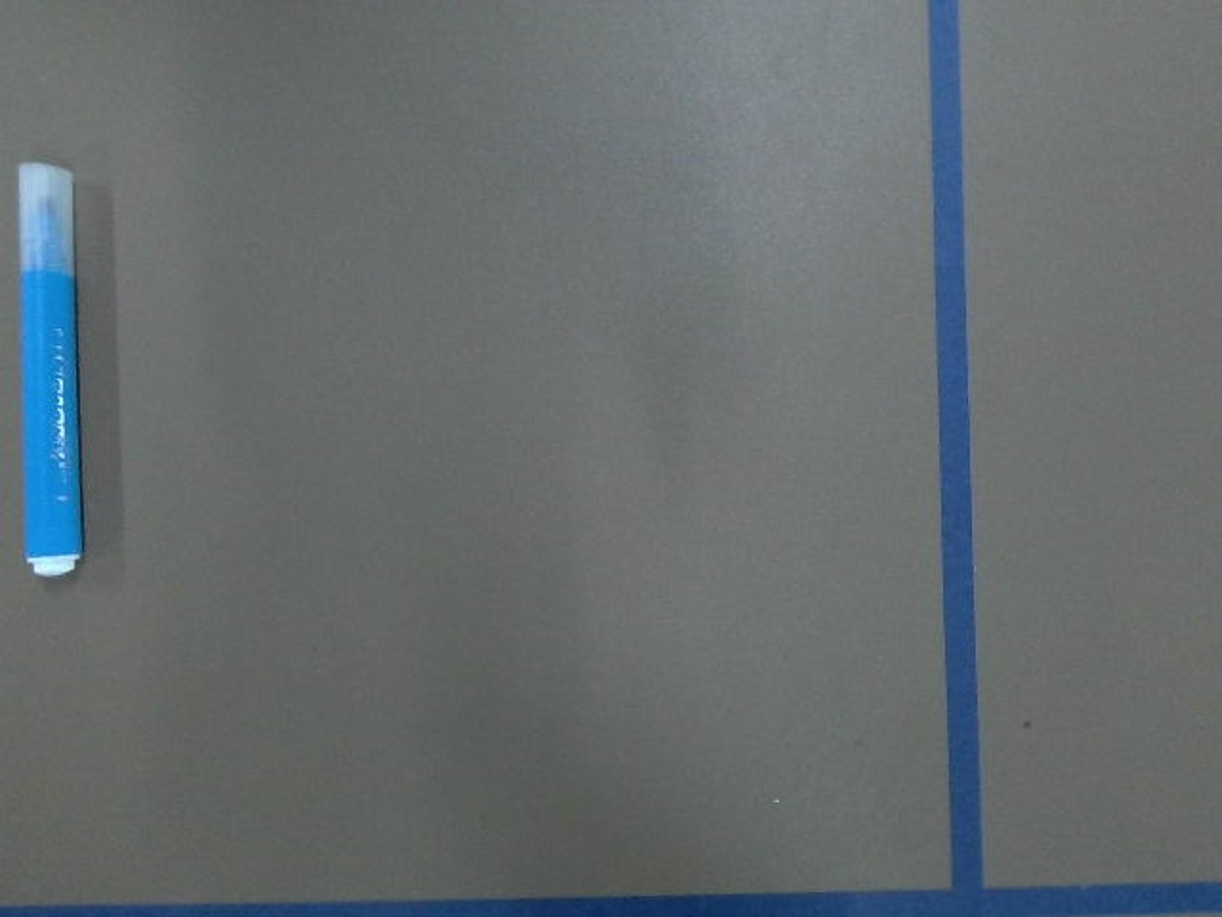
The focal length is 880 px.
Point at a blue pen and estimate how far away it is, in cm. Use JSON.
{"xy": [44, 186], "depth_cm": 28.7}
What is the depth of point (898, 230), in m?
0.294
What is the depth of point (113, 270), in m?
0.297
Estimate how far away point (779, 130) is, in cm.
29.6
